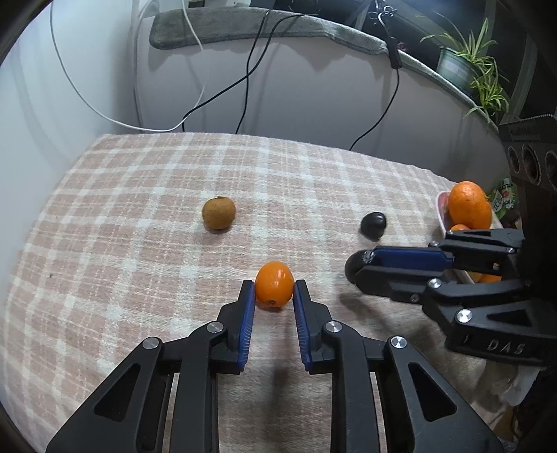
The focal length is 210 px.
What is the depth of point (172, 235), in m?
0.151
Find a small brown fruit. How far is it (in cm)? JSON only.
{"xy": [219, 211], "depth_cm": 15.0}
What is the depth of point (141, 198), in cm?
16.7
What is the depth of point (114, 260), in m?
0.127
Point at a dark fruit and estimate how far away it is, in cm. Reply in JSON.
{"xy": [374, 224], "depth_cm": 17.2}
